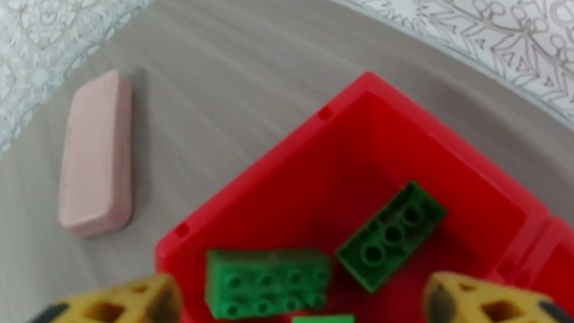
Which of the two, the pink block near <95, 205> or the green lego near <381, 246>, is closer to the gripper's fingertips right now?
the green lego

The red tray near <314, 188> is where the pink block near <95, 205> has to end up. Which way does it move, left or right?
right

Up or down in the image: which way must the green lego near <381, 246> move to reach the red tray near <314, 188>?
up

